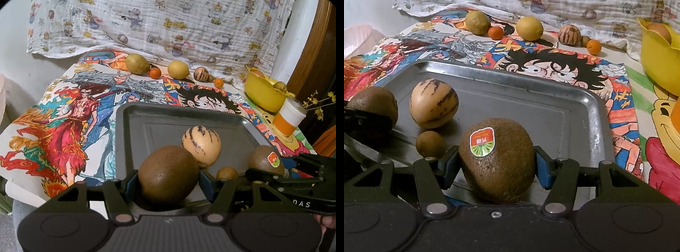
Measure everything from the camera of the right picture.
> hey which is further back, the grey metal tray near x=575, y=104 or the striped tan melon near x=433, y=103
The grey metal tray.
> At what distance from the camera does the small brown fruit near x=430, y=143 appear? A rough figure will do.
17 centimeters.
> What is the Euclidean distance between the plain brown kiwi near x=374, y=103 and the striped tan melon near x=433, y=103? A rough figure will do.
7 centimeters.
